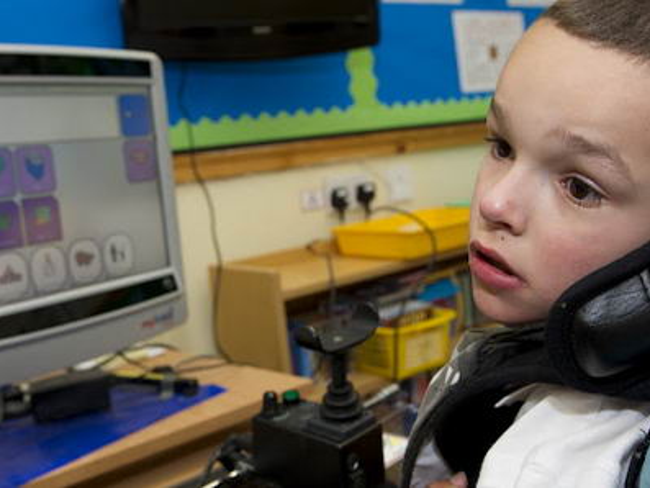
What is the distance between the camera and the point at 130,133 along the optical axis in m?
1.11

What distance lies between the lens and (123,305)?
43.1 inches

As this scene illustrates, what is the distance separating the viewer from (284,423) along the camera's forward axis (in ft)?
2.20

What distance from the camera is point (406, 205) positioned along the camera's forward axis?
2313 mm

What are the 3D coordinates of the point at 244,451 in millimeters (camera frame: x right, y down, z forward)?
(-80, 208, 751)

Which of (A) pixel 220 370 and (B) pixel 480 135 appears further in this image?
(B) pixel 480 135

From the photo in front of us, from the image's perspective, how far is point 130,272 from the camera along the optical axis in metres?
1.12

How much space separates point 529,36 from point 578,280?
0.63 feet

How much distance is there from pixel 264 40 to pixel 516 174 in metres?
1.43

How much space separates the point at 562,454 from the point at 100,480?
2.31 feet

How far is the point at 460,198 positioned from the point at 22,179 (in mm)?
1703

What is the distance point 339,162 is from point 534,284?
5.34 feet

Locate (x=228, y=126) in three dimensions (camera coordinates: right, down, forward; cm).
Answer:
(-24, -29, 189)

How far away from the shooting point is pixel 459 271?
2076 mm

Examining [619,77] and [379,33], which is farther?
[379,33]

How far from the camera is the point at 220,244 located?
189 cm

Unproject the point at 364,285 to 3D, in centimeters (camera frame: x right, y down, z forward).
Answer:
(10, 11, 196)

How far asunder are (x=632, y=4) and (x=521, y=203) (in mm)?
159

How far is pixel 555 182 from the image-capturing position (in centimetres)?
51

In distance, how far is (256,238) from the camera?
1.97 m

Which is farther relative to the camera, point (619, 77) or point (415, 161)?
point (415, 161)

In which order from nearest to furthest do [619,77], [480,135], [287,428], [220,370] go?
1. [619,77]
2. [287,428]
3. [220,370]
4. [480,135]

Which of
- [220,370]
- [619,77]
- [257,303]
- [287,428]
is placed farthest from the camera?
[257,303]
